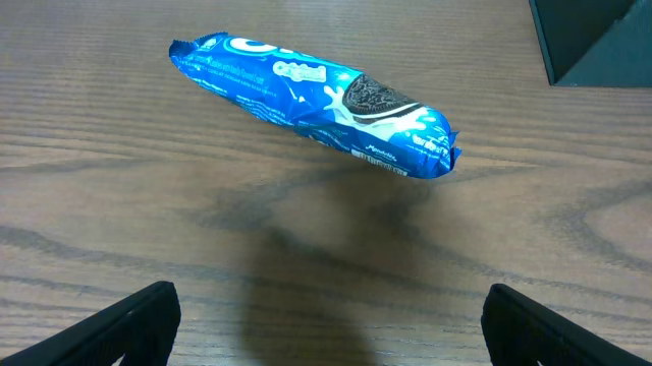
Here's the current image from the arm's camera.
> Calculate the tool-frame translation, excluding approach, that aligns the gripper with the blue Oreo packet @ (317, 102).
left 6 mm; up 30 mm
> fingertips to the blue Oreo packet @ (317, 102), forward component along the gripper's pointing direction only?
123 mm
